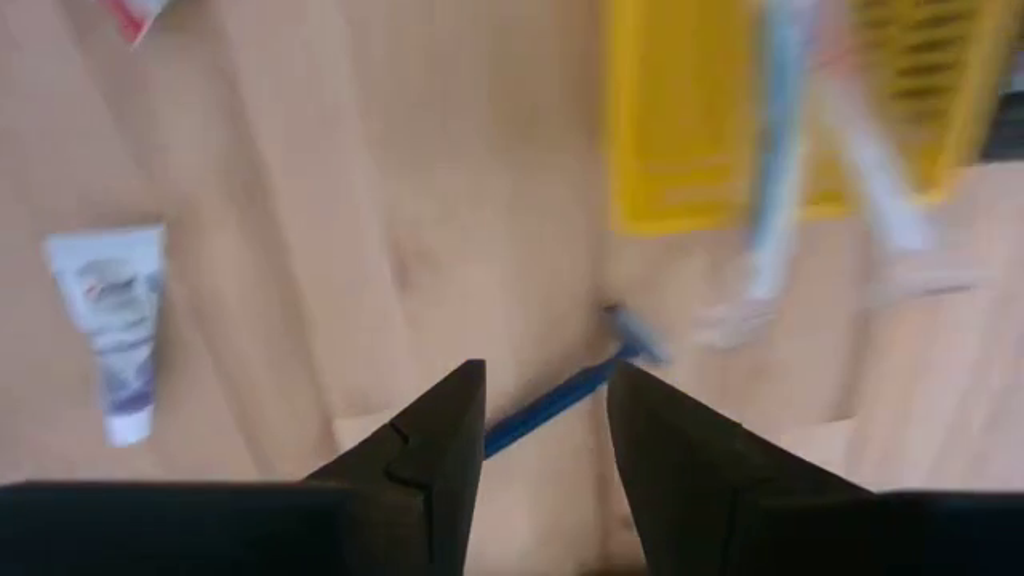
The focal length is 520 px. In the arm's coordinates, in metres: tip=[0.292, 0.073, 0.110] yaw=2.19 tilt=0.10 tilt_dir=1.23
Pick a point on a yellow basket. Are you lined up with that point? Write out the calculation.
Yellow basket: at (936, 42)
Where the gripper would land: (518, 212)
Error right in the picture: about 0.129 m
Error up in the picture: about 0.065 m
Picture right, in the arm's axes = (cos(yaw), sin(yaw)) = (cos(2.19), sin(2.19)) = (-0.580, 0.814)
Picture up, in the arm's axes = (-sin(yaw), cos(yaw)) = (-0.814, -0.580)
Move = error right * picture right + error up * picture up = 0.129 * (-0.580, 0.814) + 0.065 * (-0.814, -0.580) = (-0.128, 0.067) m
Goal = tip + move = (0.292, 0.073) + (-0.128, 0.067) = (0.164, 0.140) m
Distance to move = sqrt((-0.128)^2 + 0.067^2) = 0.144 m
Lined up (within 0.02 m)? 0.144 >= 0.02, so no
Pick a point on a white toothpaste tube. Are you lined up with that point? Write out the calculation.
White toothpaste tube: at (104, 261)
Where the gripper would land: (518, 212)
Error right in the picture: about -0.161 m
Error up in the picture: about -0.012 m
Picture right, in the arm's axes = (cos(yaw), sin(yaw)) = (cos(2.19), sin(2.19)) = (-0.580, 0.814)
Picture up, in the arm's axes = (-sin(yaw), cos(yaw)) = (-0.814, -0.580)
Move = error right * picture right + error up * picture up = -0.161 * (-0.580, 0.814) + (-0.012) * (-0.814, -0.580) = (0.103, -0.124) m
Goal = tip + move = (0.292, 0.073) + (0.103, -0.124) = (0.395, -0.051) m
Distance to move = sqrt(0.103^2 + (-0.124)^2) = 0.161 m
Lined up (within 0.02 m)? 0.161 >= 0.02, so no
